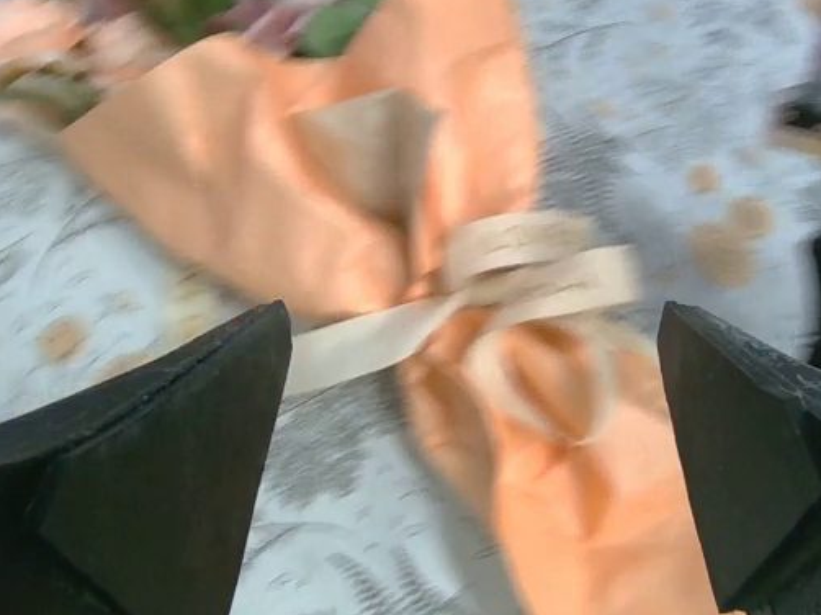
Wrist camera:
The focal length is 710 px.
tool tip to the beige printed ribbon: 15.9 centimetres
